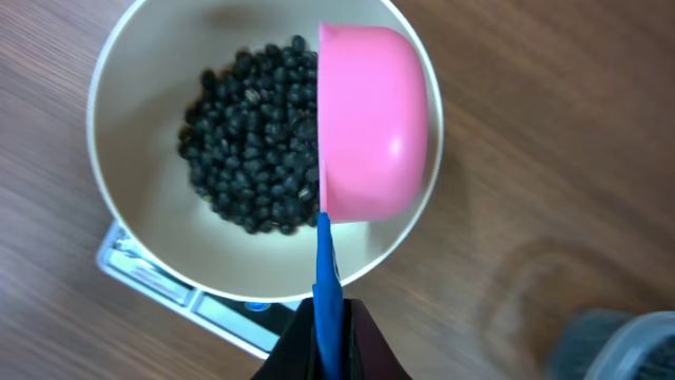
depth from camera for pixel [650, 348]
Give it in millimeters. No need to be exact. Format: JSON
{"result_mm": 205}

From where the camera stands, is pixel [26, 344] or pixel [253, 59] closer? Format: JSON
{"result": "pixel [253, 59]"}

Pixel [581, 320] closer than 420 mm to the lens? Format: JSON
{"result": true}

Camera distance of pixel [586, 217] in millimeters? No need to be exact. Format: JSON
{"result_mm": 277}

